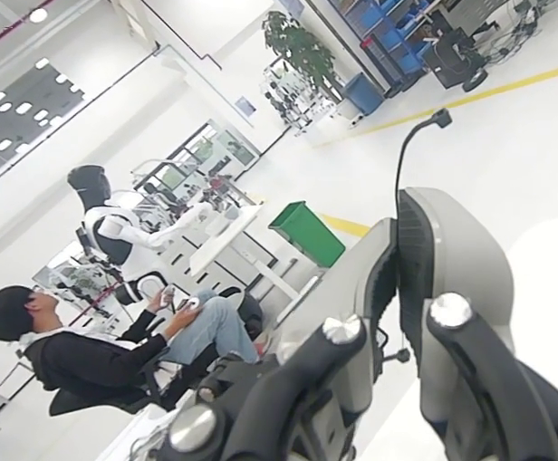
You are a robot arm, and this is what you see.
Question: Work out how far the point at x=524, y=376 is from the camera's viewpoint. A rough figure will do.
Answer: 7 cm

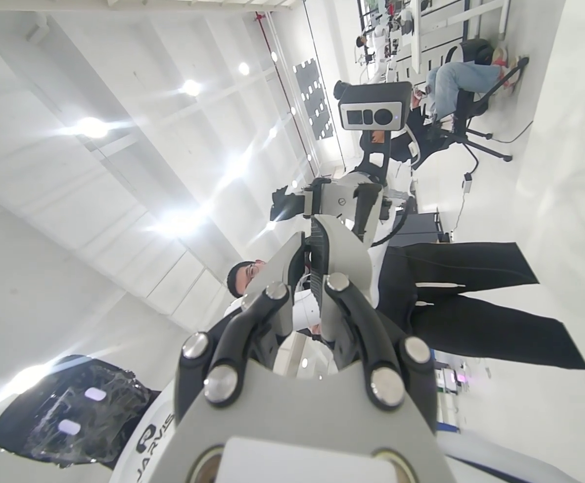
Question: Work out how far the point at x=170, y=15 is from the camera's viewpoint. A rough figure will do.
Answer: 333 cm

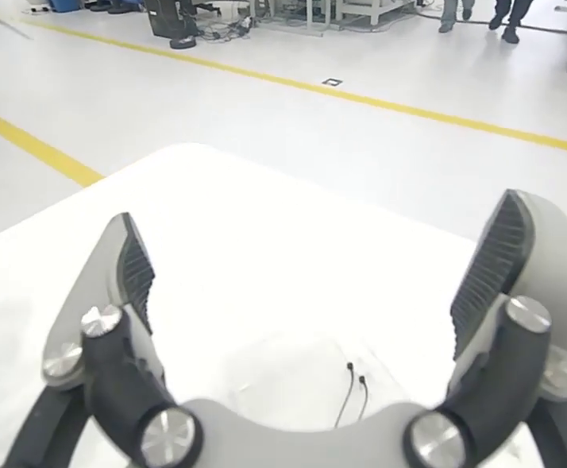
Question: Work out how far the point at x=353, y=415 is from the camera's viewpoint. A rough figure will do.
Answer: 27 cm

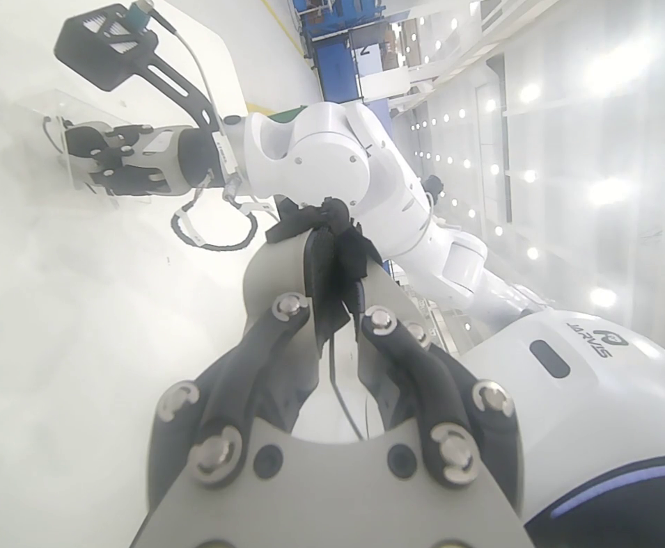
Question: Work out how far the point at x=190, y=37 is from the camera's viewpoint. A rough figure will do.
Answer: 56 cm

